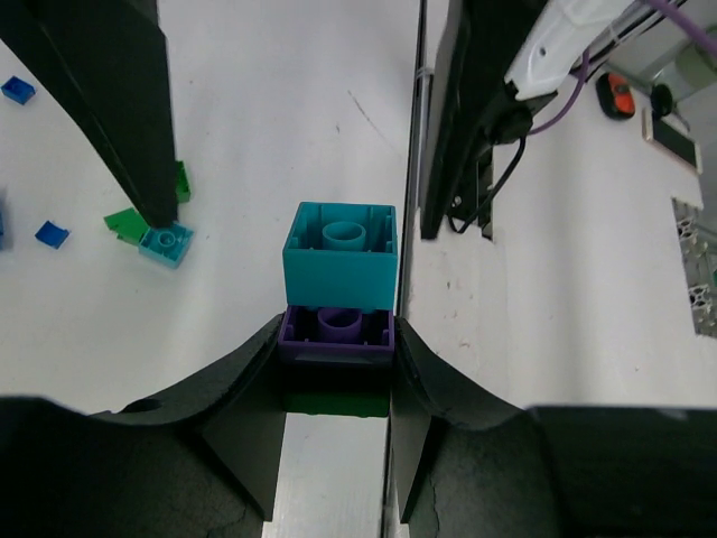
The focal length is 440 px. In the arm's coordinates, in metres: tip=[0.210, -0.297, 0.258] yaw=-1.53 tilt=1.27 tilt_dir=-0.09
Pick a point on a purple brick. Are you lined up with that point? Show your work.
Purple brick: at (305, 333)
Spot straight below the gripper: (339, 323)
Error right in the picture ≈ -0.015 m
Error up in the picture ≈ -0.007 m
Picture right, in the arm's axes = (cos(yaw), sin(yaw)) = (cos(-1.53), sin(-1.53)) = (0.041, -0.999)
Picture up, in the arm's axes = (-sin(yaw), cos(yaw)) = (0.999, 0.041)
Move = error right × picture right + error up × picture up = -0.015 × (0.041, -0.999) + (-0.007) × (0.999, 0.041) = (-0.008, 0.015) m
Target = tip + move = (0.210, -0.297) + (-0.008, 0.015) = (0.202, -0.282) m
Distance to move = √((-0.008)² + 0.015²) = 0.017 m
Lined up (within 0.02 m)? 0.017 < 0.02, so yes
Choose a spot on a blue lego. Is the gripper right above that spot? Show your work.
Blue lego: at (342, 246)
Spot straight below the gripper: (339, 323)
Error right in the picture ≈ -0.010 m
Error up in the picture ≈ 0.015 m
Picture right, in the arm's axes = (cos(yaw), sin(yaw)) = (cos(-1.53), sin(-1.53)) = (0.041, -0.999)
Picture up, in the arm's axes = (-sin(yaw), cos(yaw)) = (0.999, 0.041)
Move = error right × picture right + error up × picture up = -0.010 × (0.041, -0.999) + 0.015 × (0.999, 0.041) = (0.015, 0.011) m
Target = tip + move = (0.210, -0.297) + (0.015, 0.011) = (0.225, -0.286) m
Distance to move = √(0.015² + 0.011²) = 0.019 m
Lined up (within 0.02 m)? 0.019 < 0.02, so yes
